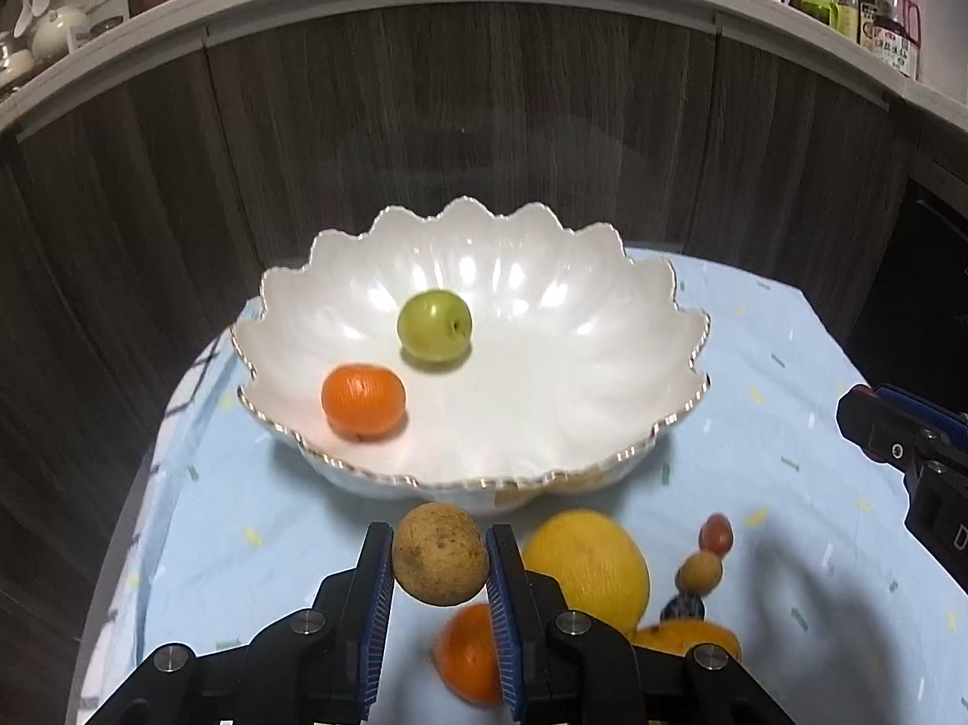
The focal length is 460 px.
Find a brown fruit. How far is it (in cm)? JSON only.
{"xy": [442, 565], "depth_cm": 10.4}
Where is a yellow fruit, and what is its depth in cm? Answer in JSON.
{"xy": [595, 561], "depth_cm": 16.4}
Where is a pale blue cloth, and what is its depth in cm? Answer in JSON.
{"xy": [778, 464], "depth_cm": 23.7}
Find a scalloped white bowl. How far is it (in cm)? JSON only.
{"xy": [579, 366], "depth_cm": 30.2}
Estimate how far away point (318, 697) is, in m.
0.060
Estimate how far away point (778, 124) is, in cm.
37.8
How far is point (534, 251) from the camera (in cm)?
34.7
